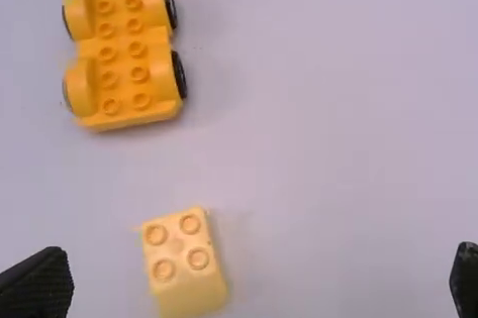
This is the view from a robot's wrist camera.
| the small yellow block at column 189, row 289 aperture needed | 30 mm. |
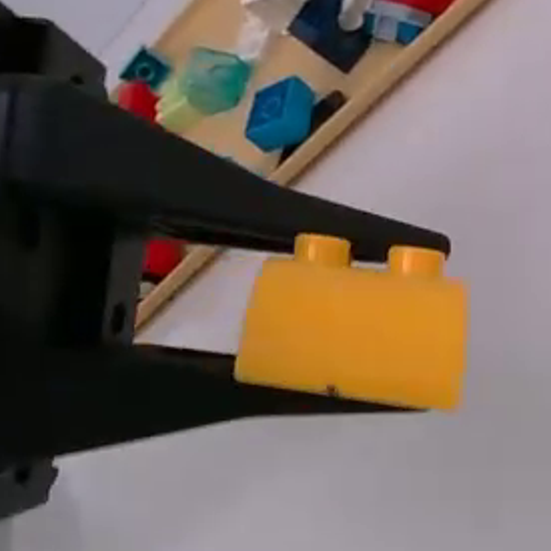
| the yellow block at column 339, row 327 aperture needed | 21 mm. |
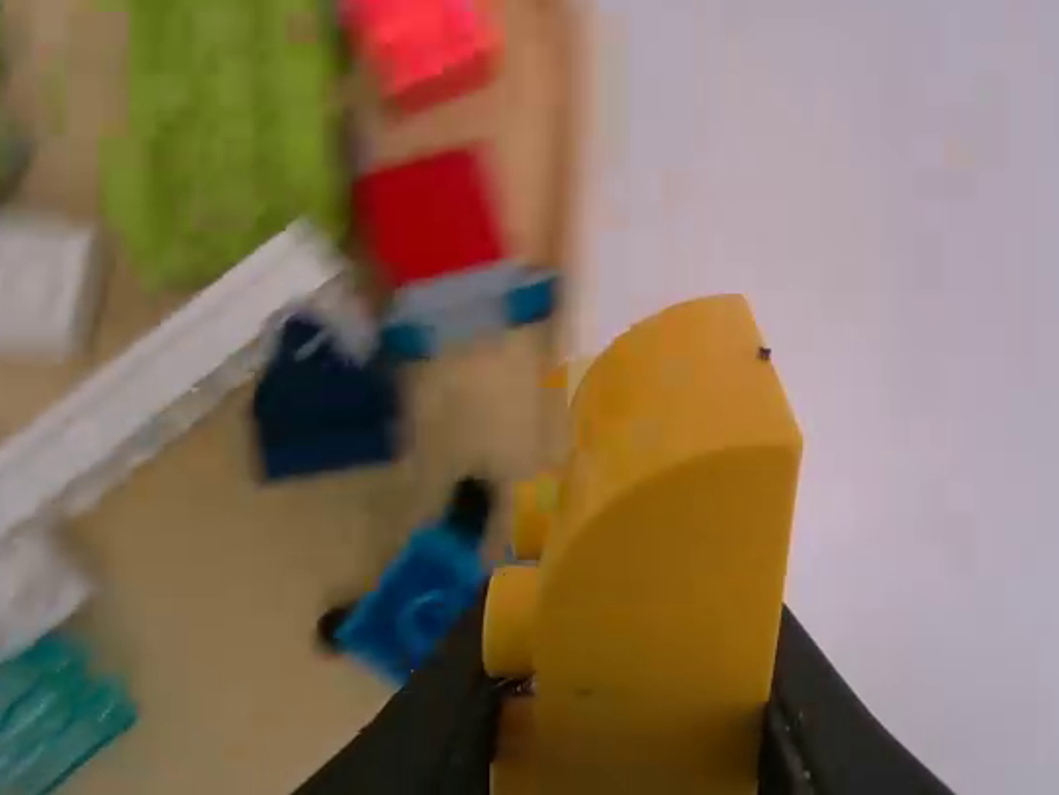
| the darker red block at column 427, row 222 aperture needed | 33 mm. |
